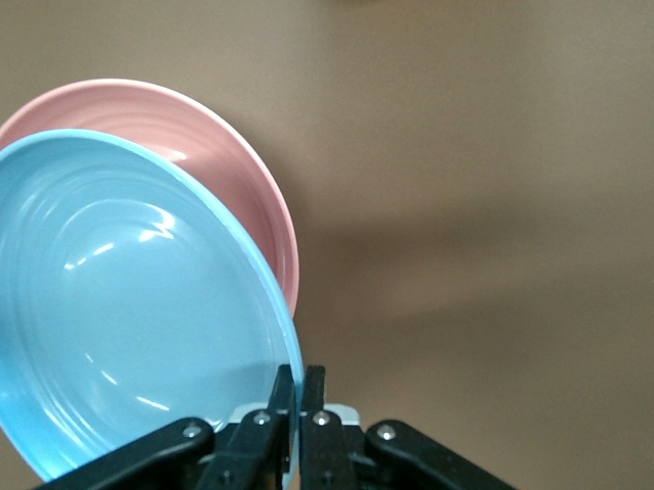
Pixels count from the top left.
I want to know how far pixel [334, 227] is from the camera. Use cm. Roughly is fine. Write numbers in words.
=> twenty-five centimetres
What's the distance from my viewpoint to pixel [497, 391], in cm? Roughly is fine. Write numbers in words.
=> twenty-six centimetres
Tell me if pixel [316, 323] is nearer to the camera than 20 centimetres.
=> no
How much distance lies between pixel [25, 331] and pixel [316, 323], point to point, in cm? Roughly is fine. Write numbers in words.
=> fifteen centimetres
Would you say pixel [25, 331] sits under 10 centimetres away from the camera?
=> no
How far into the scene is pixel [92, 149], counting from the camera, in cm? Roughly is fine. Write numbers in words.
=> sixteen centimetres
